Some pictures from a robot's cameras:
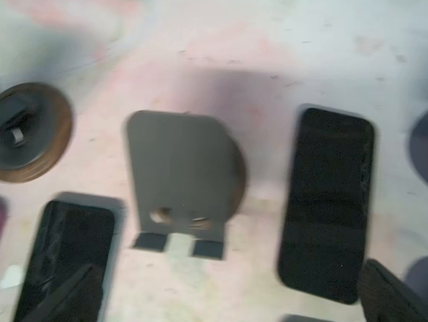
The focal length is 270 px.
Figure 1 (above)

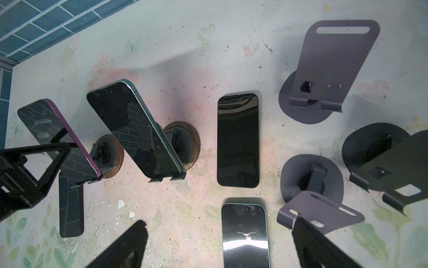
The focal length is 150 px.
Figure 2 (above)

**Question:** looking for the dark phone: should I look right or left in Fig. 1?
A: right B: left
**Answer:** A: right

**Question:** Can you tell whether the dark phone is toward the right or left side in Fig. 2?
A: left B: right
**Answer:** A: left

